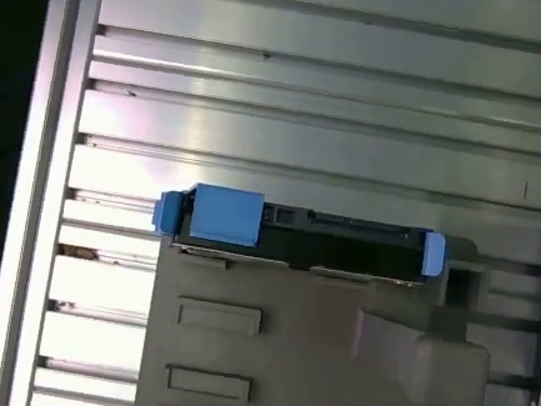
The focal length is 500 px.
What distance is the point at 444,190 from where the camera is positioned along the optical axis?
1.175 feet

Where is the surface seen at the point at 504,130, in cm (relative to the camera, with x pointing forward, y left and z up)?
(36.6, -16.5, 5.1)

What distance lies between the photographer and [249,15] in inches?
14.39

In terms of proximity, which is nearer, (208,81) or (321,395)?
(321,395)

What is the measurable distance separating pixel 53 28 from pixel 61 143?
0.271 ft

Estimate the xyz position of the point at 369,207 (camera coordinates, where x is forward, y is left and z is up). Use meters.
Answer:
(0.354, -0.069, -0.004)

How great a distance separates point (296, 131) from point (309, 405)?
0.19 meters

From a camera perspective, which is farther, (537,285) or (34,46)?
(34,46)

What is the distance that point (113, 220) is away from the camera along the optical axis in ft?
1.12

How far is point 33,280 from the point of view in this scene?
1.091 ft

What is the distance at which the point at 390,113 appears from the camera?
36.3cm

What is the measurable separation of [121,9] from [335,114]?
17.0cm

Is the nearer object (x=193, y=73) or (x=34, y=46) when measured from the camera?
(x=193, y=73)

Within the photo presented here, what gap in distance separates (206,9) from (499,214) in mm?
253

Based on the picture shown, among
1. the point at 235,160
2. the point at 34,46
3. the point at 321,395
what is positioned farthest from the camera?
the point at 34,46

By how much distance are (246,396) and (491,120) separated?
0.847 ft

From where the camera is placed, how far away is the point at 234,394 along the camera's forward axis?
12.44 inches

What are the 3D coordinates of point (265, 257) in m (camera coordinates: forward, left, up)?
(0.191, 0.002, -0.021)

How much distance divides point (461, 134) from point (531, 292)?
0.401ft

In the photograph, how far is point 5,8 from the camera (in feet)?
3.89

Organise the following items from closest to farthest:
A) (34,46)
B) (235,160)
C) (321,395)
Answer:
1. (321,395)
2. (235,160)
3. (34,46)

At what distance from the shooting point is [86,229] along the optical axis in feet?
1.12

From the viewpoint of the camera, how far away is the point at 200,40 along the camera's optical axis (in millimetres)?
362
